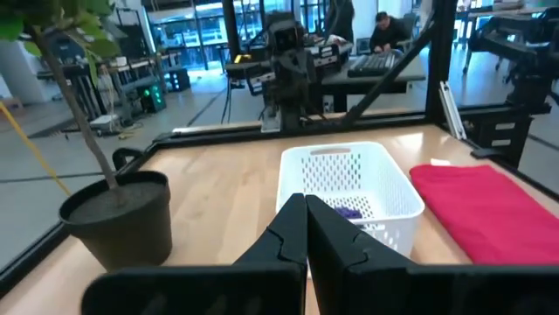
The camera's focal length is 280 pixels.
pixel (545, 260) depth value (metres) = 0.27
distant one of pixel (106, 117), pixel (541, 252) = pixel (106, 117)
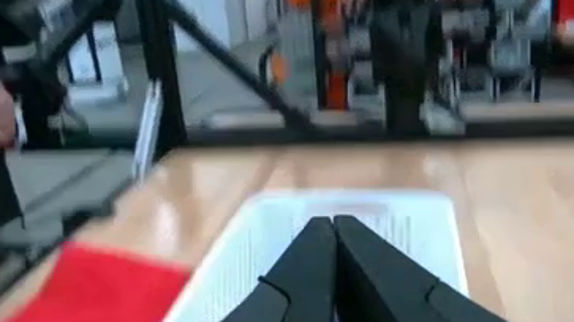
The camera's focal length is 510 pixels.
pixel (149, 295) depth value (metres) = 0.41
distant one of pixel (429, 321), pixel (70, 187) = pixel (70, 187)
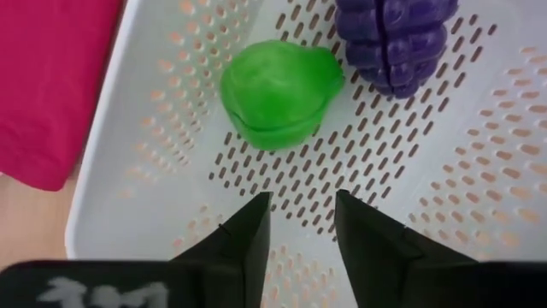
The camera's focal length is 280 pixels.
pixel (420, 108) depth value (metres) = 0.15
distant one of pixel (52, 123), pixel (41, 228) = pixel (41, 228)
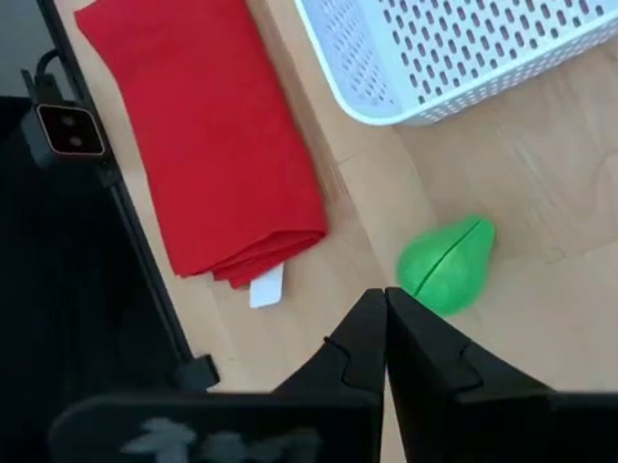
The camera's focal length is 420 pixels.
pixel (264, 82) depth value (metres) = 0.28
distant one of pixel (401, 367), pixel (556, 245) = pixel (556, 245)
